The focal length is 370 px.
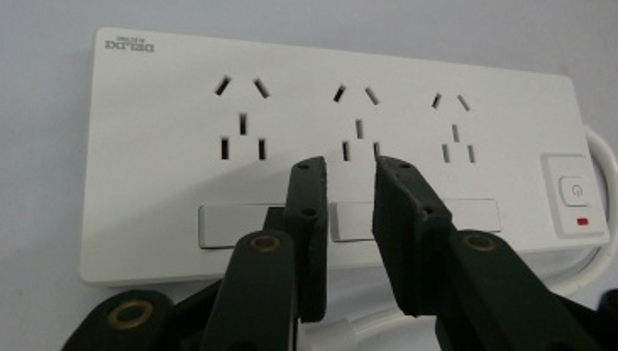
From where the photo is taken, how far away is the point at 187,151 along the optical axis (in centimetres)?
12.3

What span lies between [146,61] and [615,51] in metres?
0.282

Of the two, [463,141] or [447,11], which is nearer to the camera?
[463,141]

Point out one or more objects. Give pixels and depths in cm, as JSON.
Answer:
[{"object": "power button", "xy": [574, 190], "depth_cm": 15.9}, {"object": "white power strip", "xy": [331, 83], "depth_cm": 14.4}]

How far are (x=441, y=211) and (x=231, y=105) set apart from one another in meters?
0.084

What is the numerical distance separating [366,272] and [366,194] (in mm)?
37

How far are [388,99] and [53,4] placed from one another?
13.8 centimetres

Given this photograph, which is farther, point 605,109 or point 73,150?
point 605,109

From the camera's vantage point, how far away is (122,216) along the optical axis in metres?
0.114

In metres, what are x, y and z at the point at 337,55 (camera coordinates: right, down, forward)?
(0.012, -0.048, 0.148)

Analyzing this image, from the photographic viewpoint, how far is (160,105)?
0.410ft

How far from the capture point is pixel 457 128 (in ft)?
0.507

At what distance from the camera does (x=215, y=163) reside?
0.409ft

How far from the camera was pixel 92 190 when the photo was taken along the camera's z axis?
0.372 ft

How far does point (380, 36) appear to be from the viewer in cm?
18.7

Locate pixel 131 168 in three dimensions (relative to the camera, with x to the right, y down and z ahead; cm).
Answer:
(-5.6, -0.2, 11.8)

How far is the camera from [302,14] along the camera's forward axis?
178mm
